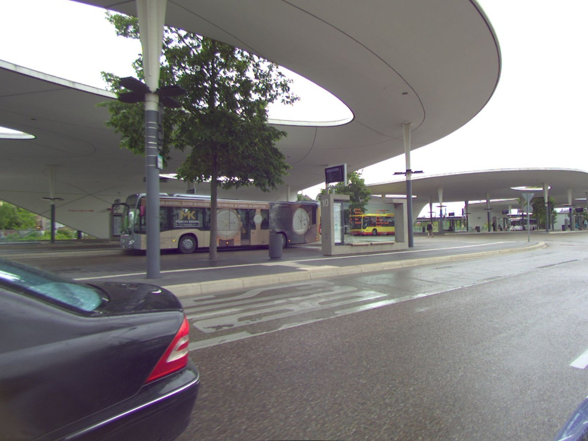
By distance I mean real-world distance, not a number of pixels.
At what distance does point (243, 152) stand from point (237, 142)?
627 mm

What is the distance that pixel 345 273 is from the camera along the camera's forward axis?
1019cm

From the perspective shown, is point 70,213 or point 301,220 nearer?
point 301,220

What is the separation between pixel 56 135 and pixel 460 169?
4182 cm

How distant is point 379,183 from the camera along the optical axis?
53.5 metres

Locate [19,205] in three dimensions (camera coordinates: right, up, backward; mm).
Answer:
(-28443, 1528, -38814)

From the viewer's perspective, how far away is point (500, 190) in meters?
62.7

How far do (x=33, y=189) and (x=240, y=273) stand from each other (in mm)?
40549

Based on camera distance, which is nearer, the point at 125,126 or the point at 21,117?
the point at 125,126

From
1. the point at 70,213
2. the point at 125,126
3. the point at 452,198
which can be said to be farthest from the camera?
the point at 452,198

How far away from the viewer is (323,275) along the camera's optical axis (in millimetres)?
9706

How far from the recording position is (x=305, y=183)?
157 feet

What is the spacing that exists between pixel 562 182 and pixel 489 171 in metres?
17.5

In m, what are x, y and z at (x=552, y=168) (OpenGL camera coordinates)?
(31.13, 5.96, -42.84)

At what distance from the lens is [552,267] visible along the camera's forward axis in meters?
11.4

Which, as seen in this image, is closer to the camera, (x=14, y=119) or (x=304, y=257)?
(x=304, y=257)

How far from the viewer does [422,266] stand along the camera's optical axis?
1177cm

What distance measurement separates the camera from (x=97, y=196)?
43.2 m

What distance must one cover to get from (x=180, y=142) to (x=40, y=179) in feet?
106

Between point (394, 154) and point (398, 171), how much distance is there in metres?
11.9

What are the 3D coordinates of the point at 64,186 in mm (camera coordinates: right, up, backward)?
(-25284, 3591, -40995)

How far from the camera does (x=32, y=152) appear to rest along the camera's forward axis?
89.9 feet

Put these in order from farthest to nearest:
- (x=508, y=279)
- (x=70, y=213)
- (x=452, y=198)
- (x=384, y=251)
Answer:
1. (x=452, y=198)
2. (x=70, y=213)
3. (x=384, y=251)
4. (x=508, y=279)
